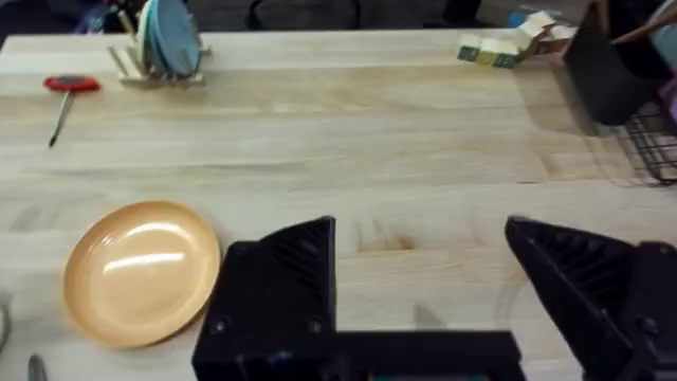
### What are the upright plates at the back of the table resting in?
A wooden rack.

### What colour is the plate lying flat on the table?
The plate lying flat on the table is light orange.

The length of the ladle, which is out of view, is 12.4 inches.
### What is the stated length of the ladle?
The stated length of the ladle is 12.4 inches.

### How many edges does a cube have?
A cube has twelve edges.

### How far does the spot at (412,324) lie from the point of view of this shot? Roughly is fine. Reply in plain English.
It's roughly 18 inches from the lens.

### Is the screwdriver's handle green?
No, the handle is red.

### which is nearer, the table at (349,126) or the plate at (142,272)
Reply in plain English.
The plate.

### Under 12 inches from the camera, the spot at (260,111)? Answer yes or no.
No.

